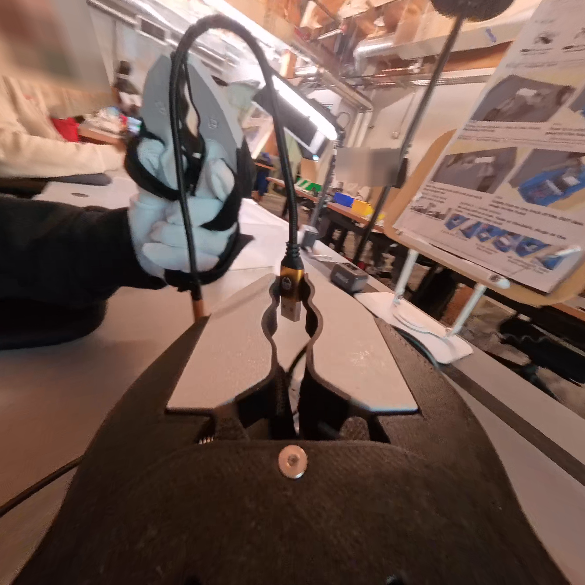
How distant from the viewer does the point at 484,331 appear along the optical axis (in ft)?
8.671

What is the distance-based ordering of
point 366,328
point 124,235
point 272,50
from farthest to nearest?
point 272,50 > point 124,235 > point 366,328

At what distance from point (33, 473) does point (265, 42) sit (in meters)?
5.942

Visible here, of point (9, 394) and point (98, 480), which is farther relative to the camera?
point (9, 394)

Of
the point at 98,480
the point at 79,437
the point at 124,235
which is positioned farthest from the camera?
the point at 124,235

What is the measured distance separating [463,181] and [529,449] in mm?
425

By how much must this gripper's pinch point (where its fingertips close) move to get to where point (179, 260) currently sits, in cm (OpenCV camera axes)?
(-8.7, -1.6, 4.6)

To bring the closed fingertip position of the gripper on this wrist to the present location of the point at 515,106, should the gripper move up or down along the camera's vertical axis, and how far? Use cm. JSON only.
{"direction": "up", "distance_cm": 30.5}

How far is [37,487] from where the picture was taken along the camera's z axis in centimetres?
15.1

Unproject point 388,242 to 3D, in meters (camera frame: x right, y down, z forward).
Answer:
(0.743, -0.390, 1.897)

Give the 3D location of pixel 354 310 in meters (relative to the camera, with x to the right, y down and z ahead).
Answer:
(0.025, 0.007, 0.099)

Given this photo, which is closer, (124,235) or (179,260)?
(179,260)

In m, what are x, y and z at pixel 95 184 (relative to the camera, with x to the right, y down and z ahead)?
(-0.603, -0.330, 0.751)

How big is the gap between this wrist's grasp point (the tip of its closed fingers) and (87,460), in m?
0.111

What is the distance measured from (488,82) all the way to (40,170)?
104.3cm

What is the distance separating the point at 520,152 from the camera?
39.4cm

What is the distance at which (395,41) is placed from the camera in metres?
3.181

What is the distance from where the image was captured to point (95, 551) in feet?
0.127

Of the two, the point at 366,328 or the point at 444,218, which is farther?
the point at 444,218

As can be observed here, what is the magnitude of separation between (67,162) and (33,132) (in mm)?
99

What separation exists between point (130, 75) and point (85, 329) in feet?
5.918

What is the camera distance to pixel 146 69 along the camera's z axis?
4.736 meters

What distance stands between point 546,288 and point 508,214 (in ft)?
0.420

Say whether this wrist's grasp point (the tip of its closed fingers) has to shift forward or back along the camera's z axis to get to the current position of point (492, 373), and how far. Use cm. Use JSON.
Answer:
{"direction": "forward", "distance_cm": 30.4}

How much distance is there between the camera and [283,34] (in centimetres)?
397.4

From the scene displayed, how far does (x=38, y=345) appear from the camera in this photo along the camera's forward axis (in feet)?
0.760

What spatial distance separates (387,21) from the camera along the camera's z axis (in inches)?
150.23
